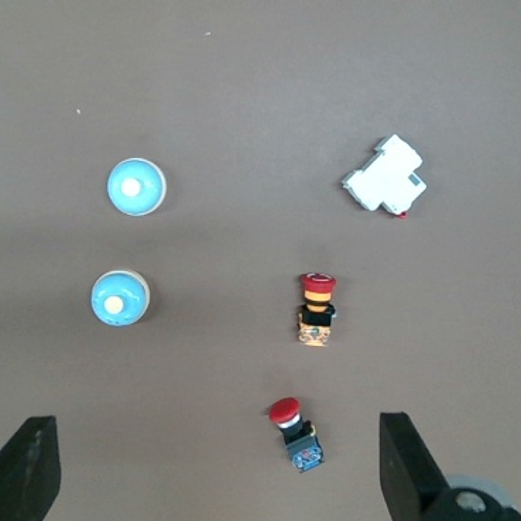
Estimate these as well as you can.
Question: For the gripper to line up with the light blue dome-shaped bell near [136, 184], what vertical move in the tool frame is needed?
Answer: 2.2 inches up

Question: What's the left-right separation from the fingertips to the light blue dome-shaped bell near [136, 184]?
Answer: 4.3 inches left

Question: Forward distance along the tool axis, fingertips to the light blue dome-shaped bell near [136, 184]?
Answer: about 16.5 inches

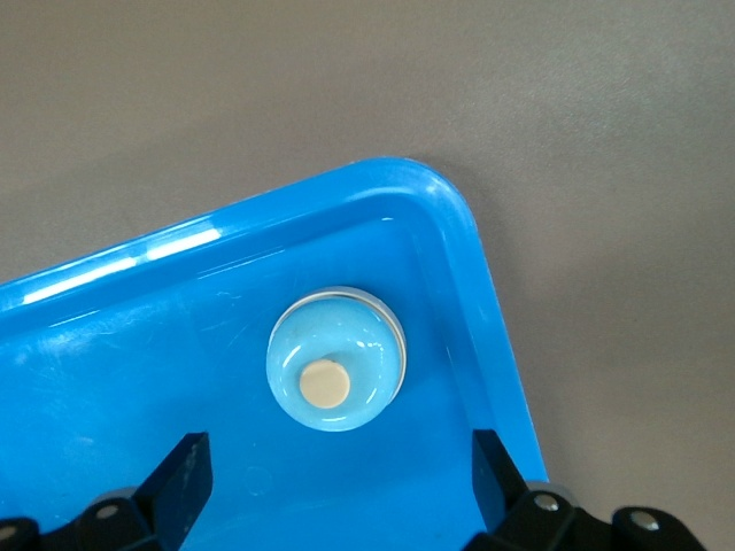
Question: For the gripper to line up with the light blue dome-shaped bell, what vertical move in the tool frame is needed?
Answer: 1.0 inches up

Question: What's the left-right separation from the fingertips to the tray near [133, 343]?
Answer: 4.3 inches left

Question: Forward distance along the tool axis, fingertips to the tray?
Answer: about 2.5 inches

